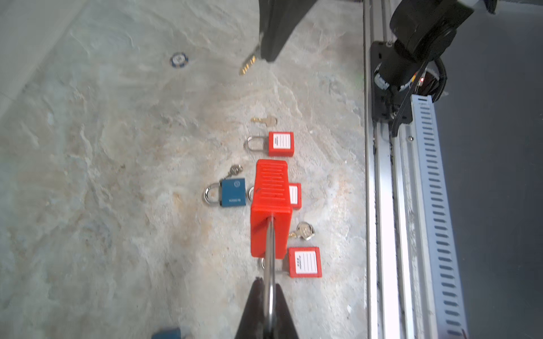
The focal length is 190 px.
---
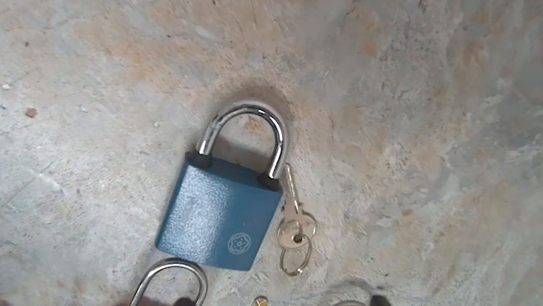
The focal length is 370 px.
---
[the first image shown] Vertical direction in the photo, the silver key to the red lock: down.
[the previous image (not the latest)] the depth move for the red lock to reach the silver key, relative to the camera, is farther
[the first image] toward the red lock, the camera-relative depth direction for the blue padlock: closer
